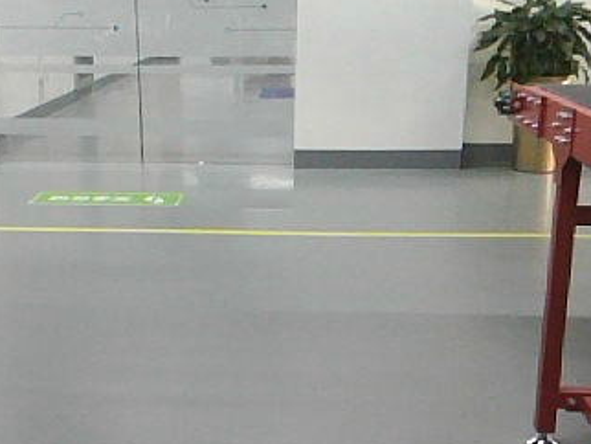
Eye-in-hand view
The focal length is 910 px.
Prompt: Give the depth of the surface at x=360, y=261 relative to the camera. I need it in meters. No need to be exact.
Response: About 3.4 m

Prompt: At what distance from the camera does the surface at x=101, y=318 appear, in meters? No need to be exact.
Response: About 2.8 m

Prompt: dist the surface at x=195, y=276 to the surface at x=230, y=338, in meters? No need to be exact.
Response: About 0.6 m

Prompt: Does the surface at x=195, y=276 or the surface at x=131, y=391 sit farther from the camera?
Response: The surface at x=195, y=276

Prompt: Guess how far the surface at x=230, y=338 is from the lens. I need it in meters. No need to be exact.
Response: About 2.6 m

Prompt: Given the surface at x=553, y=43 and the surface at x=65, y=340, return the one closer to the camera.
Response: The surface at x=65, y=340

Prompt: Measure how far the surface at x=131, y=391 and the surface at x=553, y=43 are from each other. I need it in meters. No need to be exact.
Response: About 3.3 m

